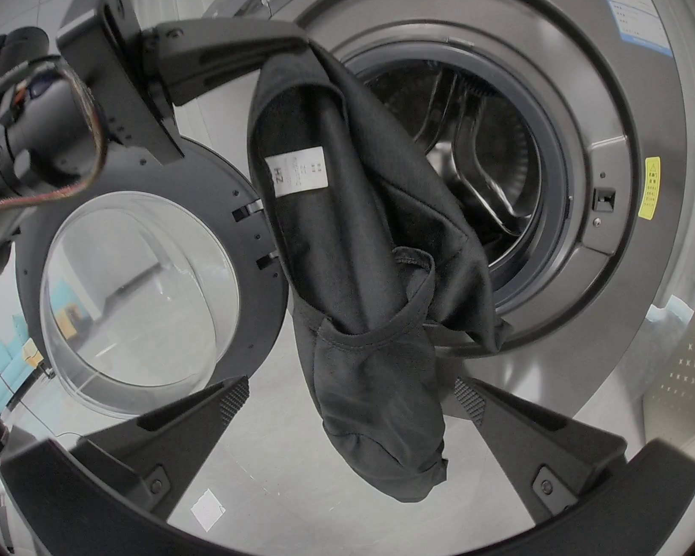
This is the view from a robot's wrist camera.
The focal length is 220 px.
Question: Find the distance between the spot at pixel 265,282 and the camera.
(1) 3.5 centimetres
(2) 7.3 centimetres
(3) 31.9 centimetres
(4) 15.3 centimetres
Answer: (3)

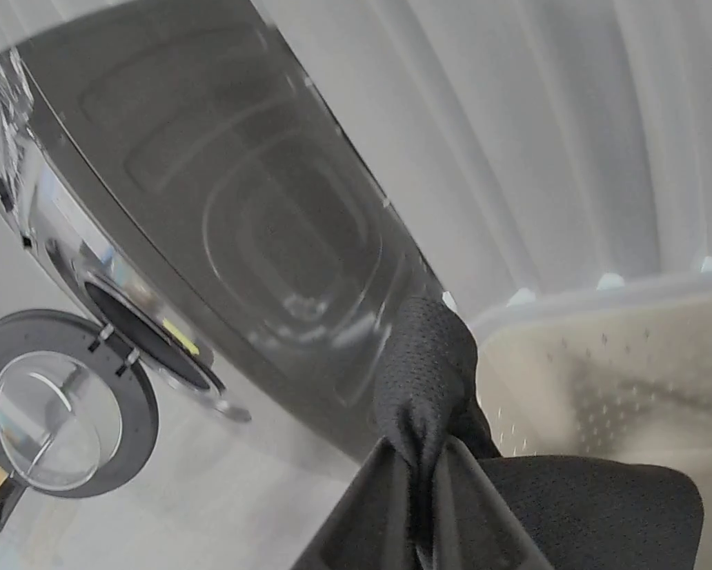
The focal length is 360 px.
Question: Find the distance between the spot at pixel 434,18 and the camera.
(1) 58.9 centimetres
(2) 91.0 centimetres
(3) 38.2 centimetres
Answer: (3)

